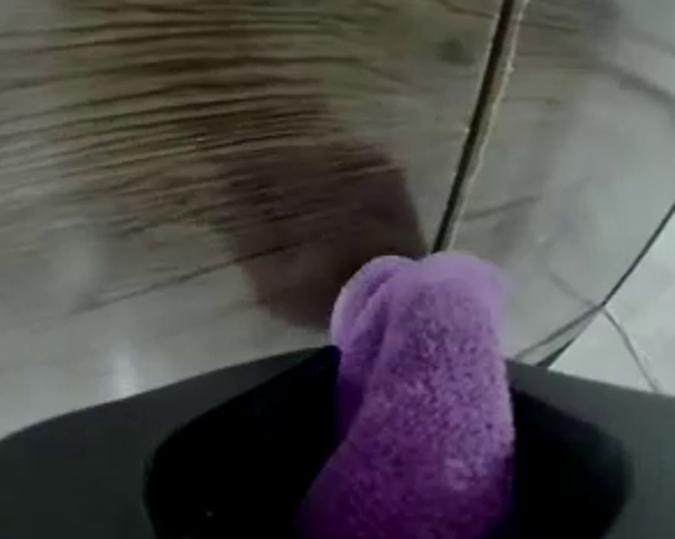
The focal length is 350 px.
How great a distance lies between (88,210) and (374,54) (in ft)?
0.233

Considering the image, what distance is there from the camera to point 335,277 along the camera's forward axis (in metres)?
0.128

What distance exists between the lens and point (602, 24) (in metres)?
0.078

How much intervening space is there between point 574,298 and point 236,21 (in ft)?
1.164

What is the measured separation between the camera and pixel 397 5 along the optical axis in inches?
2.26

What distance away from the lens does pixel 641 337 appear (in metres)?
0.612

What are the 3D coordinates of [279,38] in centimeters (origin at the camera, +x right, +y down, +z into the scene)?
(-1.2, -4.3, 5.5)

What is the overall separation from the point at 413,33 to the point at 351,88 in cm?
1.9

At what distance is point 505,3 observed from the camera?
64mm

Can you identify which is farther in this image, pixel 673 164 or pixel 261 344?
pixel 673 164

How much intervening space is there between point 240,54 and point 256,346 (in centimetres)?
10.1

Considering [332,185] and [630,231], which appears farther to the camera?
[630,231]

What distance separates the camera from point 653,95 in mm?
121

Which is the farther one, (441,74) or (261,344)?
(261,344)

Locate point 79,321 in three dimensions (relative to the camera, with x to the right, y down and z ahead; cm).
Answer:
(-7.2, 1.8, 8.9)

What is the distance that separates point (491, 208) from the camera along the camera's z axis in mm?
127

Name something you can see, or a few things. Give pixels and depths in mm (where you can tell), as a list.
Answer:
- purple cloth [422, 411]
- wooden cabinet door [84, 33]: 42 mm

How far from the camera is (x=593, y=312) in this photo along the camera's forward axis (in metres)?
0.401
